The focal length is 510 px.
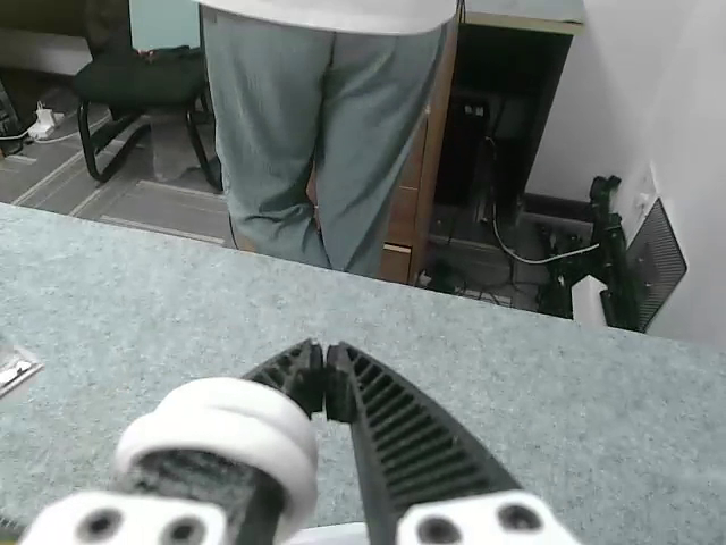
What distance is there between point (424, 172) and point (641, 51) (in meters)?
0.62

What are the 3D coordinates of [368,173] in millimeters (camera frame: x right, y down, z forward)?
(21, -152, 835)

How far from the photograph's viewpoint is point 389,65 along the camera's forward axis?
0.70 m

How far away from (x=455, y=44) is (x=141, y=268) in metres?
0.85

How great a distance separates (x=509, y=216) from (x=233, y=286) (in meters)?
1.27

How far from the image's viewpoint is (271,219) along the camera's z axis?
0.90 metres

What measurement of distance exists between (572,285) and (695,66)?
56.9 centimetres

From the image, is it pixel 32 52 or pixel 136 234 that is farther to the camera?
pixel 32 52

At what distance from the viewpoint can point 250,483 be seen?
3.51 inches

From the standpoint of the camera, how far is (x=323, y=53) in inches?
26.69

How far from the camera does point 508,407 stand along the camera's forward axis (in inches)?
17.69

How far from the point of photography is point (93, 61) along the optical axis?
5.483 feet

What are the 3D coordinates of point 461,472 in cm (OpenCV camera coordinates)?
(1.8, 3.6, 9.0)

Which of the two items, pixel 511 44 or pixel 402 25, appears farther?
pixel 511 44

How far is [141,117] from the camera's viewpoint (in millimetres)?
1988

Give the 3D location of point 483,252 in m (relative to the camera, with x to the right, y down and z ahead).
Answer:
(0.385, -0.041, 1.541)

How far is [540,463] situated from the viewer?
414 mm

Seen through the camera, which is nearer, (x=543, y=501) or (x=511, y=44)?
(x=543, y=501)

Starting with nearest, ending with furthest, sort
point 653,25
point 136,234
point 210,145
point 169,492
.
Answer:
1. point 169,492
2. point 136,234
3. point 653,25
4. point 210,145

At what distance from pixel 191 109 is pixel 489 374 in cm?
140.6

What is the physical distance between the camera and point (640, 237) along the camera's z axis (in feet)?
4.18

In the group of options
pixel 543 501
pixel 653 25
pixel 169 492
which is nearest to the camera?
pixel 169 492

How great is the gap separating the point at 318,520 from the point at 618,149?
54.46 inches
